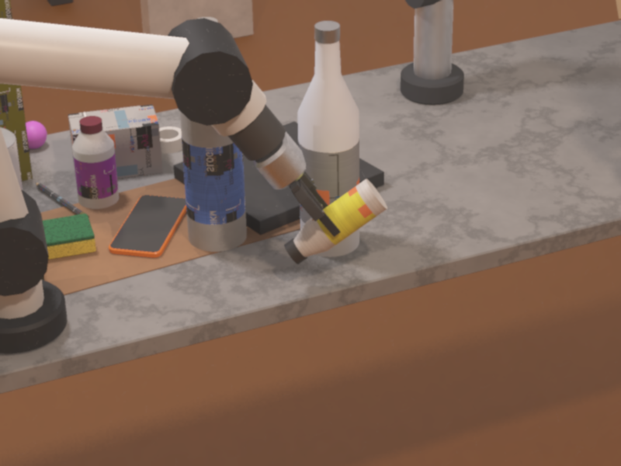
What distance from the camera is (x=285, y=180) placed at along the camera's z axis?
176.0cm

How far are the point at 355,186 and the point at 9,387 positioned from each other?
0.492 meters

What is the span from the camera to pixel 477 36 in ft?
13.367

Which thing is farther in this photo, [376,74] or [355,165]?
[376,74]

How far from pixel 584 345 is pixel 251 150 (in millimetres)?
1262

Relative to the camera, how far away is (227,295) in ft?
6.101

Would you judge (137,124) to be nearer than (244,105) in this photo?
No

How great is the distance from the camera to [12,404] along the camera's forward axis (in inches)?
106.42

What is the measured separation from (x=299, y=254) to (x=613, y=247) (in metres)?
1.442

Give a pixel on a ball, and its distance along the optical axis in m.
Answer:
[36,134], 2.181 m

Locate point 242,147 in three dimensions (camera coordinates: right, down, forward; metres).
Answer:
(-0.079, -0.099, 1.752)

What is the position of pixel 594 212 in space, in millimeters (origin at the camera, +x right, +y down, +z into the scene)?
(379, -27, 2018)

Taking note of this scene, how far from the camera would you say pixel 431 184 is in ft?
6.864

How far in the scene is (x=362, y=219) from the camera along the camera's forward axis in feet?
5.962

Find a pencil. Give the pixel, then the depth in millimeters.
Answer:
(60, 199), 2056 millimeters

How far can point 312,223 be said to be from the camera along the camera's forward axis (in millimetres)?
1827

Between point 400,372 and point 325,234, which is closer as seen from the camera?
point 325,234

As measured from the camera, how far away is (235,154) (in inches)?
74.41

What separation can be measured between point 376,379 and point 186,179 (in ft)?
3.081
